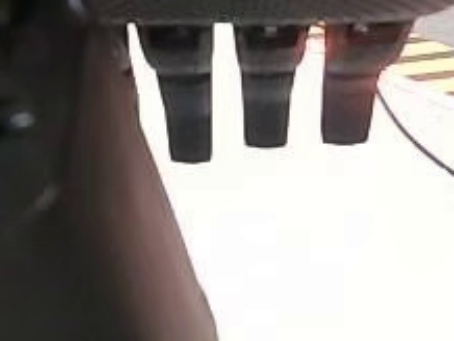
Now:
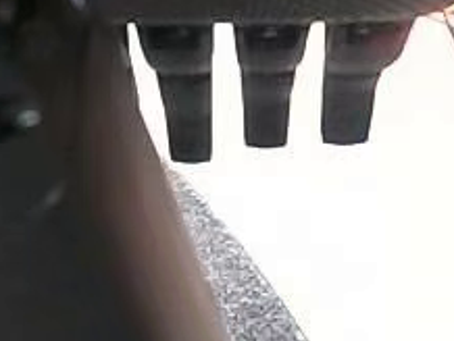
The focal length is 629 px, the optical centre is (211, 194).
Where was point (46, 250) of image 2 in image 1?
on the gripper
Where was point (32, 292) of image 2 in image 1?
on the gripper
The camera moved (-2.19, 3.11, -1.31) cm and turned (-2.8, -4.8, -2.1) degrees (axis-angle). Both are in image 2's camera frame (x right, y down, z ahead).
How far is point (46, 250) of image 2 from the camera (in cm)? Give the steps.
Same point in image 1: it moves with the camera, so can't triangulate
Depth by eye ≈ 6.2 cm
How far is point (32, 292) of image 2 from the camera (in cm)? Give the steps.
Same point in image 1: it moves with the camera, so can't triangulate
Depth by eye ≈ 6.3 cm
